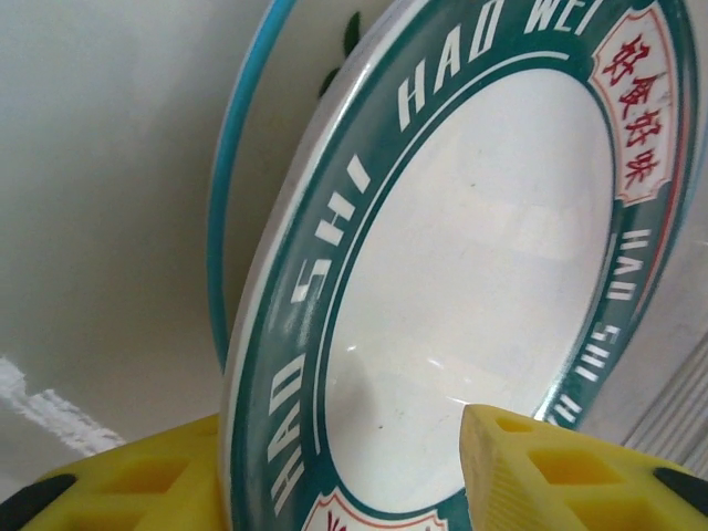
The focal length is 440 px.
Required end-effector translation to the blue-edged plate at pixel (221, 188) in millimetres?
32 to the left, 45 up and 28 forward
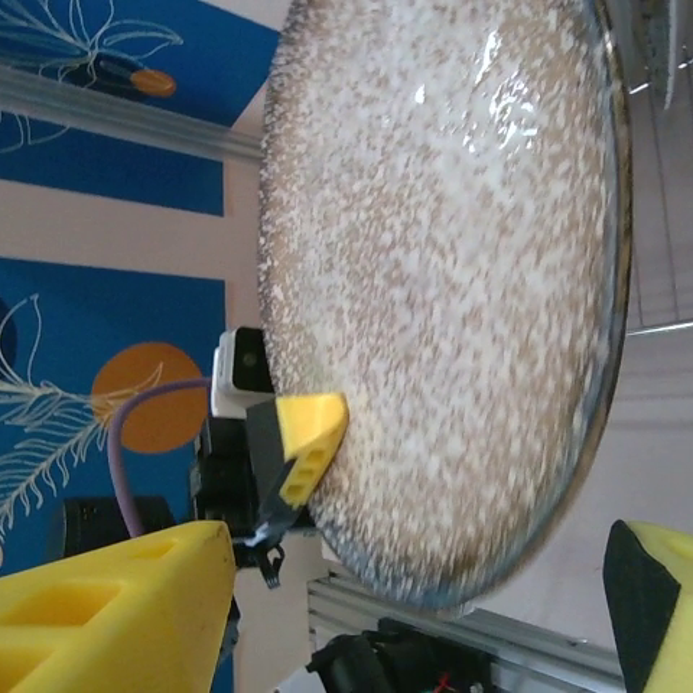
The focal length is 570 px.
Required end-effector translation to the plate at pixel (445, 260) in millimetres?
9 to the right, 8 up and 127 forward
